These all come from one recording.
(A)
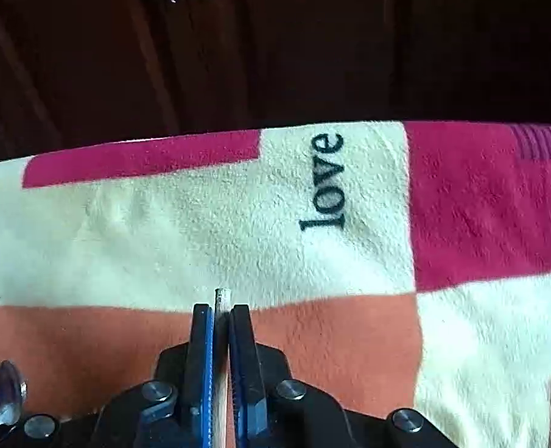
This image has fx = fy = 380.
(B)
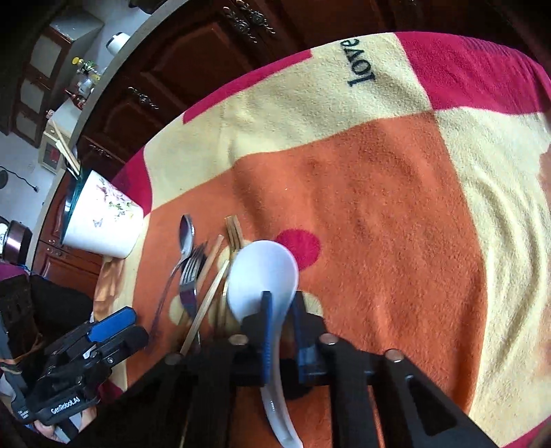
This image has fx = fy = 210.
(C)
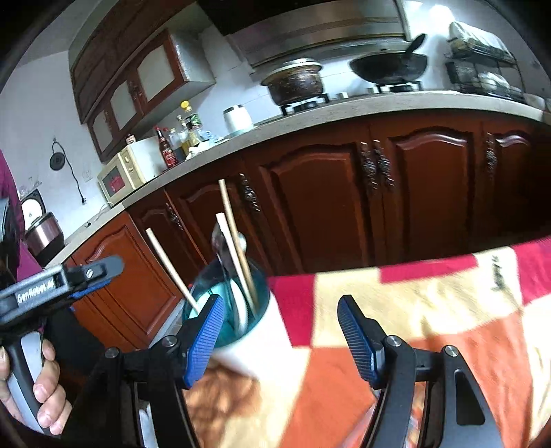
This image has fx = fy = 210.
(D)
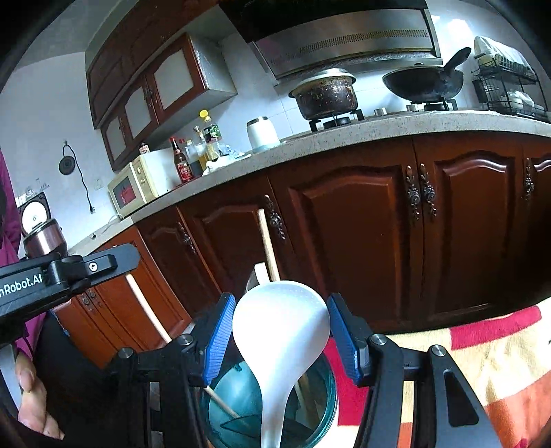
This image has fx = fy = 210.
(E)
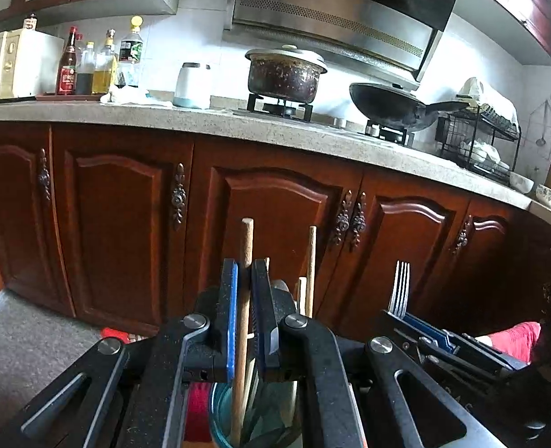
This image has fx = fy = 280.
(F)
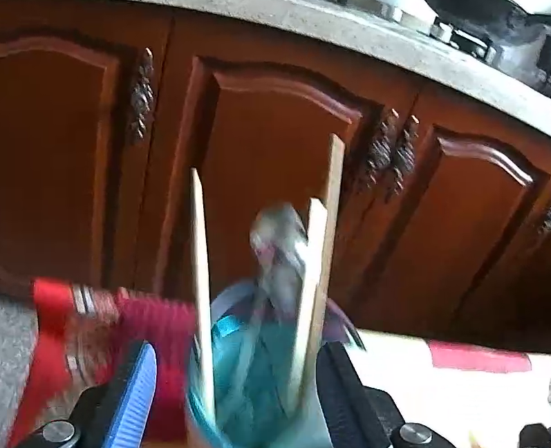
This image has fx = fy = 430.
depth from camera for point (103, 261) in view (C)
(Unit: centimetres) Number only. 13.9
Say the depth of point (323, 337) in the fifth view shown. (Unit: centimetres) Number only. 7.3
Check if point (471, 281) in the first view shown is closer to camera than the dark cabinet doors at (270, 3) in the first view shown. yep
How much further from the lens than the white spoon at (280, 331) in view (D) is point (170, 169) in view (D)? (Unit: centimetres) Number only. 104.9
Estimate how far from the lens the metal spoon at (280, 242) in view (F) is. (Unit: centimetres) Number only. 27.0
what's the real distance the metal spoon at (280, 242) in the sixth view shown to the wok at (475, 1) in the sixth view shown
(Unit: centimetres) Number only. 78.0
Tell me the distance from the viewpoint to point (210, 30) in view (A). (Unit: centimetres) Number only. 53.6
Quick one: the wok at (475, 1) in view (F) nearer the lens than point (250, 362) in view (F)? nope
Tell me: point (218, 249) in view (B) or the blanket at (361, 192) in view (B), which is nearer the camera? blanket at (361, 192) in view (B)
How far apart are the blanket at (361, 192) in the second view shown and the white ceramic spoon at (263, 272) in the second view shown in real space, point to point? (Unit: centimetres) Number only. 8.4
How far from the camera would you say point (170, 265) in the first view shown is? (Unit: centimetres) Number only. 21.0
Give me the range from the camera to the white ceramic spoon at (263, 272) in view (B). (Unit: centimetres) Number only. 13.9
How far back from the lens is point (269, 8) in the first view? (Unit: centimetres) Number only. 51.1
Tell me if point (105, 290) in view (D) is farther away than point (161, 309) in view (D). nope
